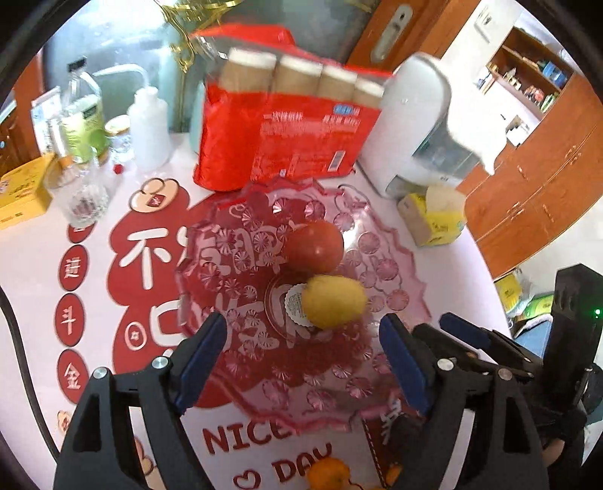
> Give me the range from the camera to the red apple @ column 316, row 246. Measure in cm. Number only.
23.7
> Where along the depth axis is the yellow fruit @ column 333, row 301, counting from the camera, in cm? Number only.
21.7
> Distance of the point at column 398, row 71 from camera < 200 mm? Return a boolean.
False
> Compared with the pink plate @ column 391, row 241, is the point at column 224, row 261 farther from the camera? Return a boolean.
False
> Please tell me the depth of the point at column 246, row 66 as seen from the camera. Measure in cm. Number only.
17.5
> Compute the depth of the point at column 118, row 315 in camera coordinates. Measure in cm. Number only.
18.9
